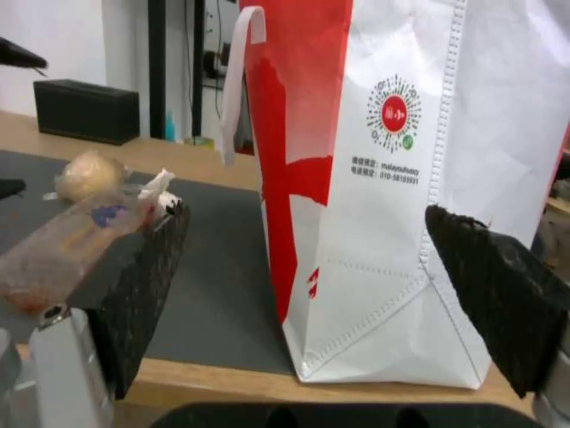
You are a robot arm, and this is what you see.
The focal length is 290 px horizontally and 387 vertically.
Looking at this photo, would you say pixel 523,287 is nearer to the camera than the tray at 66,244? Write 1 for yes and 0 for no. 1
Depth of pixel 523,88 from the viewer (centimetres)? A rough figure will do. Maybe 23 centimetres.
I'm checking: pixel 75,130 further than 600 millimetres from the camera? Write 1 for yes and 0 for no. 1
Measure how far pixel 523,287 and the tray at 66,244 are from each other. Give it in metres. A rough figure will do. Roughly 0.43 metres in a straight line.
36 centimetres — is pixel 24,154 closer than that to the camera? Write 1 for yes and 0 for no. 0
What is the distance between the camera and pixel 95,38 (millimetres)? It's roughly 803 millimetres from the lens.
